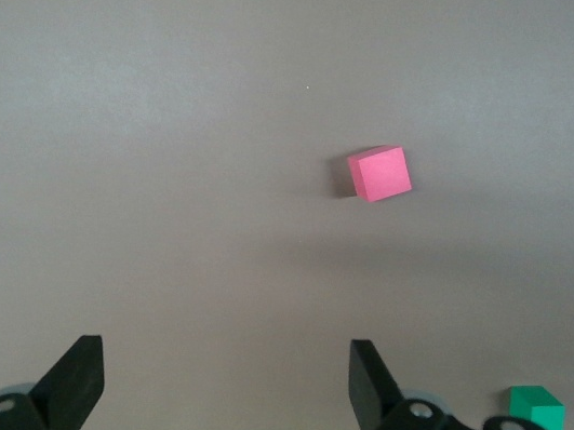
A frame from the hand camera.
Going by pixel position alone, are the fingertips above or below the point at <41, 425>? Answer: In the shot, the fingertips are above the point at <41, 425>.
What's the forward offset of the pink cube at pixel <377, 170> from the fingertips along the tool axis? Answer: About 38.9 cm.
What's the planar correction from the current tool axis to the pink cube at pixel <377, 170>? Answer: Go 17.2 cm to the right and 7.3 cm up.
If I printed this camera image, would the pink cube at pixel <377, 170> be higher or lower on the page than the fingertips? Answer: The pink cube at pixel <377, 170> is higher in the camera image.
